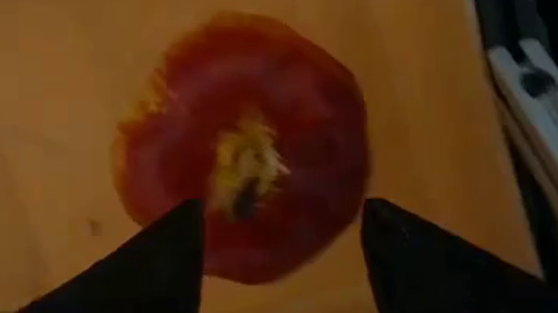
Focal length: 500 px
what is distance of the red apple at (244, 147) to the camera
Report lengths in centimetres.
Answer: Estimated at 13 cm.
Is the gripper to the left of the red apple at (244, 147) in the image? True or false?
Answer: false
